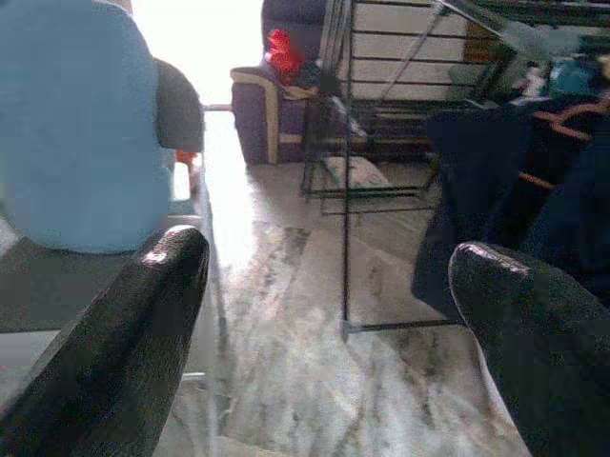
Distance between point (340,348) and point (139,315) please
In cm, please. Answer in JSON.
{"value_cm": 105.4}
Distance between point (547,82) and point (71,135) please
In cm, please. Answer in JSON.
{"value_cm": 135.4}
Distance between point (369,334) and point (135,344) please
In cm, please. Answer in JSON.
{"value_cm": 110.7}
